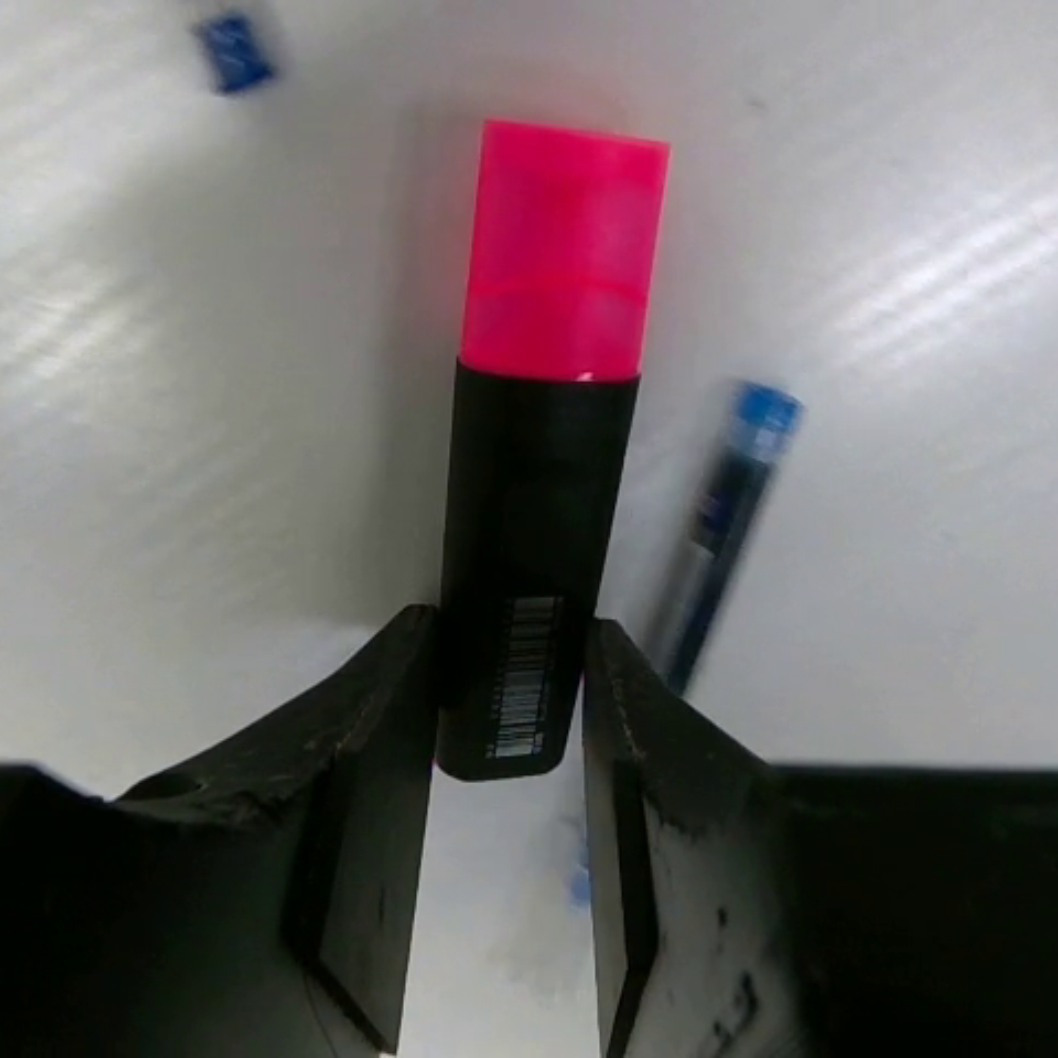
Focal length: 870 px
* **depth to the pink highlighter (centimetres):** 11.1
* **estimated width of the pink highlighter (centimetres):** 2.5
